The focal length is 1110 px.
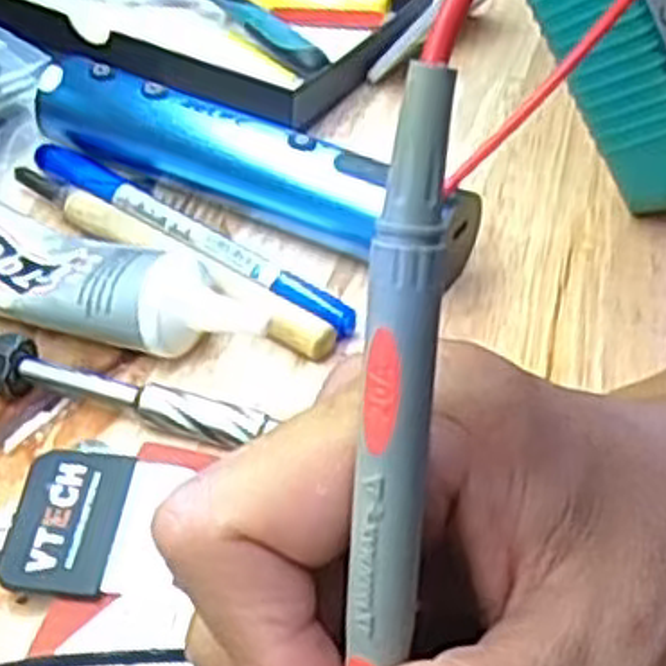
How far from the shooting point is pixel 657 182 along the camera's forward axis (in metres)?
0.34

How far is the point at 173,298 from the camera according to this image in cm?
30.2

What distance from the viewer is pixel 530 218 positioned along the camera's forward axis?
1.198 feet

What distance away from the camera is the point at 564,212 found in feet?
1.20

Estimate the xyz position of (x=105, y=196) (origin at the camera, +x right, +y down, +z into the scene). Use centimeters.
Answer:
(-7.3, -4.3, 35.8)

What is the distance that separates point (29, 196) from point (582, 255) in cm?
17.9

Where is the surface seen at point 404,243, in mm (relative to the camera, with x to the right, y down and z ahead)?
(9, -12, 147)

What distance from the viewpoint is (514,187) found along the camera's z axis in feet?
1.23

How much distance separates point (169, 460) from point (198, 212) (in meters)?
0.11

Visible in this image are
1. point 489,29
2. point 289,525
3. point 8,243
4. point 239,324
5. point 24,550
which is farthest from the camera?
point 489,29

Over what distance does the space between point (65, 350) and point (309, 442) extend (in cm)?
17.3

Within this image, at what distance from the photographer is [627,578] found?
17.3 centimetres

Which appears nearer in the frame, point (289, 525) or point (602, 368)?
point (289, 525)

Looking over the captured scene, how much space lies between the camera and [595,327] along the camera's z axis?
1.062ft

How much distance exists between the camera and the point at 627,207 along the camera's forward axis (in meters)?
0.36

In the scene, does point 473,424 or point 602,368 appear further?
point 602,368

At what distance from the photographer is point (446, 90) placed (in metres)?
0.14

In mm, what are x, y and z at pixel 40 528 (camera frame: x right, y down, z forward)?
(-69, 46, 258)

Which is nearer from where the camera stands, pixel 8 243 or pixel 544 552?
pixel 544 552

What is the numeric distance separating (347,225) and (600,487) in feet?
0.56

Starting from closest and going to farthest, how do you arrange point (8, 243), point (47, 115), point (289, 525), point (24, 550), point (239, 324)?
1. point (289, 525)
2. point (24, 550)
3. point (239, 324)
4. point (8, 243)
5. point (47, 115)

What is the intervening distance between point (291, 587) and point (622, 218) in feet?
0.77

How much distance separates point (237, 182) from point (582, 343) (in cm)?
11.7
